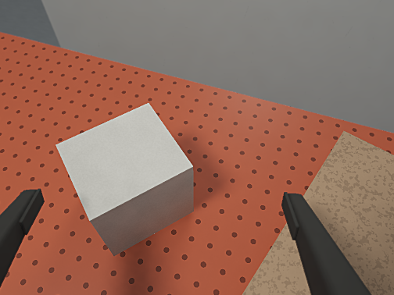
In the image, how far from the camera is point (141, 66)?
71.9 cm

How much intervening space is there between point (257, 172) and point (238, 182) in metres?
0.01

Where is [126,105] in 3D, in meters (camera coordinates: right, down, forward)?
(-0.050, -0.030, 0.243)

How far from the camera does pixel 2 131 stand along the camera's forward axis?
9.05 inches

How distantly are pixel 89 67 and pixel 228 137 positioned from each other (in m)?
0.12

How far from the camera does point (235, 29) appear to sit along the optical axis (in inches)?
22.25

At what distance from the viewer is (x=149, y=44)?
657 millimetres

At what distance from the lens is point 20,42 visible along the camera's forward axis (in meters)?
0.28

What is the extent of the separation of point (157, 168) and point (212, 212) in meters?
0.06

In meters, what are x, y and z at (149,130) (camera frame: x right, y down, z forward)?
(-0.023, -0.008, 0.167)

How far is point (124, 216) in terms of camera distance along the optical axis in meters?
0.16

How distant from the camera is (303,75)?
59.4cm

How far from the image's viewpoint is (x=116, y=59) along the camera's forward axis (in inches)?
28.65

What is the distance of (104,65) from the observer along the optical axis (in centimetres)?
26.6

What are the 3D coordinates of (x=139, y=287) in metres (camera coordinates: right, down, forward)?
(-0.030, 0.072, 0.176)
